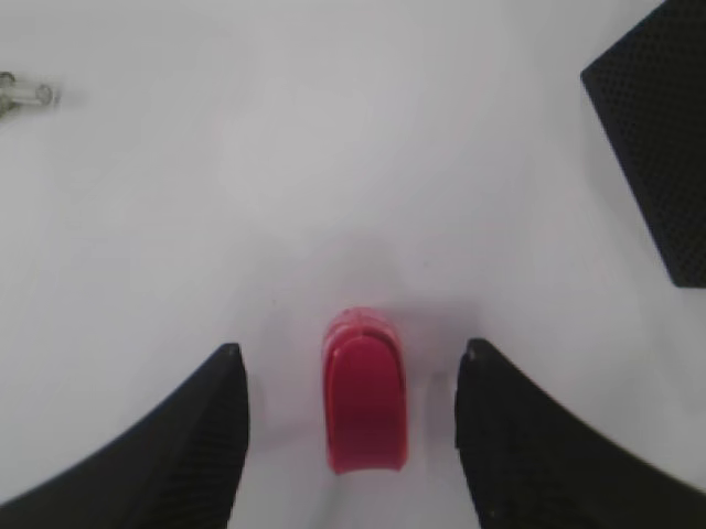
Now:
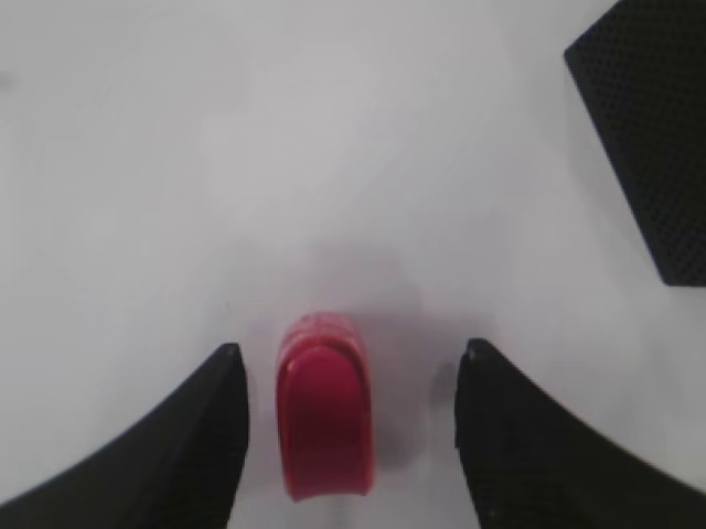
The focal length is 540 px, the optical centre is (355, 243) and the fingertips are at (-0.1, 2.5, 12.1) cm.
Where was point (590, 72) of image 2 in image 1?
[606, 92]
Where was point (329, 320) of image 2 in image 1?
[368, 313]
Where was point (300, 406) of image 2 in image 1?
[344, 388]
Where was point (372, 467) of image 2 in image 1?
[407, 445]
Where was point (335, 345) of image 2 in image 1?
[375, 335]
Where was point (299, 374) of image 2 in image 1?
[343, 359]
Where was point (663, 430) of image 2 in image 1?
[668, 422]
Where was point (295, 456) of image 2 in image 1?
[338, 433]
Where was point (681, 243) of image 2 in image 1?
[689, 248]
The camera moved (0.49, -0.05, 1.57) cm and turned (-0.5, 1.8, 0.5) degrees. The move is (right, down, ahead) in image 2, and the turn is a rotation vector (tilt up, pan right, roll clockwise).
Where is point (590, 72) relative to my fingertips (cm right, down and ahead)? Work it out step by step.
Match in image 1: (606, 92)
Lens distortion: small, but there's too little parallax to triangulate reliably
Depth: about 14.4 cm
Right of the camera = (x - centre x) * depth / focal length = (590 - 355) * 14.4 / 540 = 6.3 cm
Down from the camera = (y - centre y) * depth / focal length = (72 - 243) * 14.4 / 540 = -4.6 cm
Offset = (right, down, depth) - fingertips = (6.3, -4.6, 14.4) - (-0.1, 2.5, 12.1) = (6.4, -7.1, 2.3) cm
Between the fingers? no
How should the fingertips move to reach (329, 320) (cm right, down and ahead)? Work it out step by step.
Match in image 1: (368, 313)
Lens distortion: small
Without the rotation = (368, 313) rotated by (0.5, -1.8, -0.5) degrees = (352, 308)
Disparity in x = 352 - 329 = 23 px
Pixels from centre = 352 - 355 = -3 px
Depth = (focal length * move right - pixels from centre * move ahead) / disparity = (540 * 0.49 - (-3) * 1.57) / 23 = (264.6 - (-4.71)) / 23 = 269.31 / 23 = 11.7 cm
Right of the camera = (x - centre x) * depth / focal length = (329 - 355) * 11.7 / 540 = -0.6 cm
Down from the camera = (y - centre y) * depth / focal length = (320 - 243) * 11.7 / 540 = 1.7 cm
Offset = (right, down, depth) - fingertips = (-0.6, 1.7, 11.7) - (-0.1, 2.5, 12.1) = (-0.5, -0.8, -0.4) cm
Between the fingers? yes
